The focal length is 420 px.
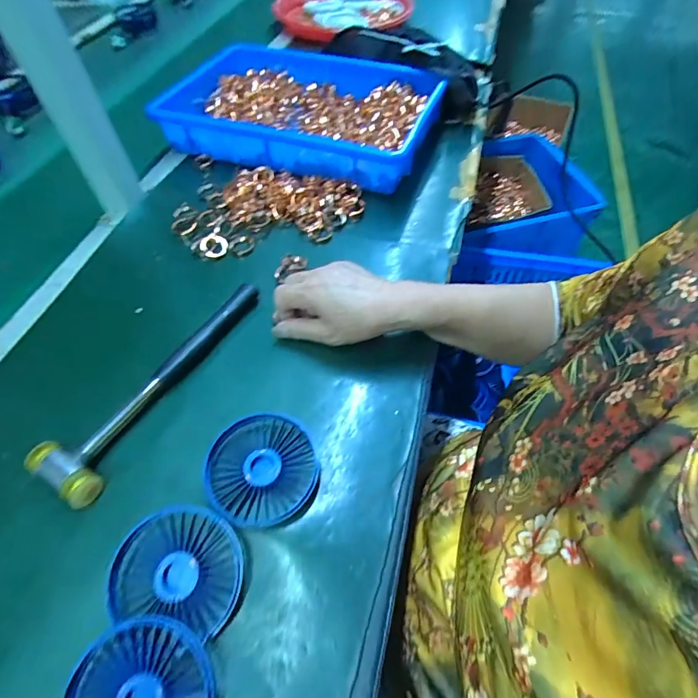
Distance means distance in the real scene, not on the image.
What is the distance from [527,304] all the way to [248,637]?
0.35 meters

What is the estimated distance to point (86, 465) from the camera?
1.073 feet

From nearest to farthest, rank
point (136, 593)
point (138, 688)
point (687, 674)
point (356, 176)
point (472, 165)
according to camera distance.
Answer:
point (687, 674)
point (138, 688)
point (136, 593)
point (356, 176)
point (472, 165)

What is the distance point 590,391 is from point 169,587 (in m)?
0.30

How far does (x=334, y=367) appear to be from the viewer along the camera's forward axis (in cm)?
40.5

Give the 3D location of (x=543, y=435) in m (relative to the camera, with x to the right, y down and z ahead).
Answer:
(0.116, 0.052, 0.253)

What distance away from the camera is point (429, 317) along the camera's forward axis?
0.37m

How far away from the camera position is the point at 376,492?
332 millimetres

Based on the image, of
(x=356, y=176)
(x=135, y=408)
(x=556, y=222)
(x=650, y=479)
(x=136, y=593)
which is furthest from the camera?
(x=556, y=222)

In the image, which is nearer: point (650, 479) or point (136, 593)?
point (650, 479)

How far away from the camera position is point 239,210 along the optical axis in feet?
1.59

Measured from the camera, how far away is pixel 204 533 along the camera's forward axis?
11.82 inches

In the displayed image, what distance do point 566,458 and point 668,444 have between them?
58 mm

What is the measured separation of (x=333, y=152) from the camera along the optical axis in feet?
1.63

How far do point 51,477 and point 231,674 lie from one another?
19.1cm

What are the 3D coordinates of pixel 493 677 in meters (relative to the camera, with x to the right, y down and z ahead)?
(0.072, 0.163, 0.210)

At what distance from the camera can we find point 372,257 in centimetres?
48.1

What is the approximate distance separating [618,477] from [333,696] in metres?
0.22

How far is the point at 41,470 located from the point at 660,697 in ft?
1.26

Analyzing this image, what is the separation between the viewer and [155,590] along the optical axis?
0.28m

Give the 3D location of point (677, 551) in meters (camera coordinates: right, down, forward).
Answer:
(0.123, 0.075, 0.158)

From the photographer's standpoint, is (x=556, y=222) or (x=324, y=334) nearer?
(x=324, y=334)
